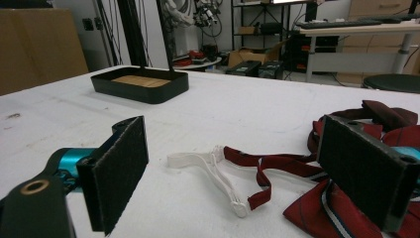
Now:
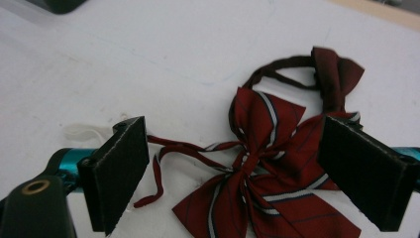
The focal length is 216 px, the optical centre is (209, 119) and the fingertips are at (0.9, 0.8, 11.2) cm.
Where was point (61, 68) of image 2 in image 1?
[158, 128]
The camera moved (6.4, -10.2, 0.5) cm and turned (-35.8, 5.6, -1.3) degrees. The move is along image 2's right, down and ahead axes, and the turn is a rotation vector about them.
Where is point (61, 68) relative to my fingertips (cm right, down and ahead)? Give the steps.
In image 1: (158, 128)
Lens distortion: small
With the camera's turn undone = (158, 128) rotated by (35.8, -5.6, 1.3) degrees = (123, -28)
Shift in y = -28 - 68 = -96 px
Pixels from centre = -28 - 119 = -147 px
Depth = (focal length * move down - pixels from centre * move ahead) / shift = (216 * (-10.2) - (-147) * 0.5) / (-96) = (-2203.2 - (-73.5)) / (-96) = -2129.7 / (-96) = 22.2 cm
Right of the camera ~ -15.4 cm
Down from the camera ~ -5.2 cm
From the fingertips = (right, down, depth) - fingertips = (-15.4, -5.2, 22.2) - (0.9, 0.8, 11.2) = (-16.3, -6.0, 11.0) cm
Between the fingers? no
